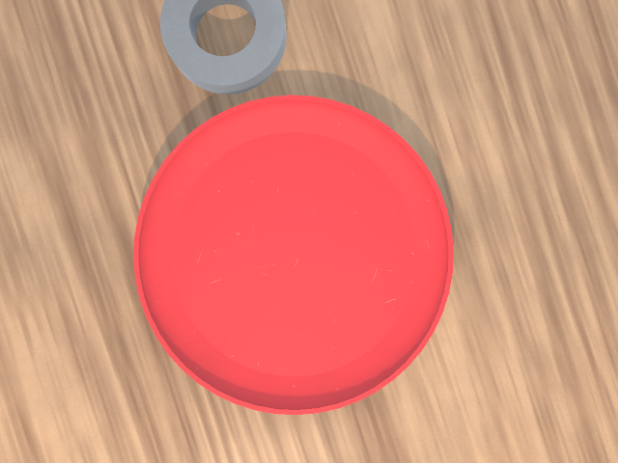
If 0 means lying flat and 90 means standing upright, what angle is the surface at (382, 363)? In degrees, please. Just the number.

29

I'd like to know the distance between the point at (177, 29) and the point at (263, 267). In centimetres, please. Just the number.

12.3

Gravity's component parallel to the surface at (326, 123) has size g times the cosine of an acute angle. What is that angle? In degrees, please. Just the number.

66

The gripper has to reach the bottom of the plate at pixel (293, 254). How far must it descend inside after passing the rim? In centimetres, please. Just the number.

1.0

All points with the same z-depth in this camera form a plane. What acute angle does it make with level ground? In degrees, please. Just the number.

0

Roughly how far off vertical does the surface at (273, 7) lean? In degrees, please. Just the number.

90

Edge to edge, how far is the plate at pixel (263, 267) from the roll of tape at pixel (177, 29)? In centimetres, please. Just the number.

0.8

